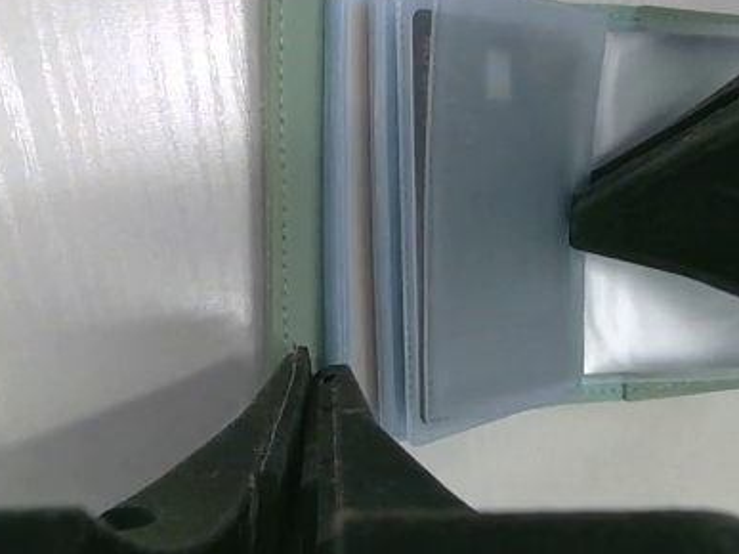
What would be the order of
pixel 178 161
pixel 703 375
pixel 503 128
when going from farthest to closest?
pixel 703 375 > pixel 503 128 > pixel 178 161

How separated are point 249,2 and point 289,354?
74 mm

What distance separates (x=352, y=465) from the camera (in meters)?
0.091

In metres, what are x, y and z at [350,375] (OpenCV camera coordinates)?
(-0.004, 0.018, 0.134)

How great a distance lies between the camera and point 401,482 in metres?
0.085

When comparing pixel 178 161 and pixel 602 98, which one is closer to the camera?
pixel 178 161

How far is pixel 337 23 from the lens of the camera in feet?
0.510

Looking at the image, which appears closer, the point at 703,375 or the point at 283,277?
the point at 283,277

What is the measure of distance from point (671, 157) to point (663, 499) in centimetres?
11.8

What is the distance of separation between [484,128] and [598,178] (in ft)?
0.128

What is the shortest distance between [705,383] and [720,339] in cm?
1.4

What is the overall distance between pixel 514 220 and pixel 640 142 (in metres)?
0.047

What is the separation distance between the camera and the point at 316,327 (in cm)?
16.1

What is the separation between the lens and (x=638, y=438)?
22.2cm

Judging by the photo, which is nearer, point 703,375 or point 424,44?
point 424,44

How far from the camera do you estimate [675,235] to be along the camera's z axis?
6.74 inches

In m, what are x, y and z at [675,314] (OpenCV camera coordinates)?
(0.085, 0.010, 0.209)

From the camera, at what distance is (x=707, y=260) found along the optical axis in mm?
170

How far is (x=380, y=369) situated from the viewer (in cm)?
16.4

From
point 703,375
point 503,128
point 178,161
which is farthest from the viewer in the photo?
point 703,375

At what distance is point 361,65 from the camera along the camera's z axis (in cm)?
15.8

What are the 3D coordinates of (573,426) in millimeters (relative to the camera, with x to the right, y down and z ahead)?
(57, 42, 209)
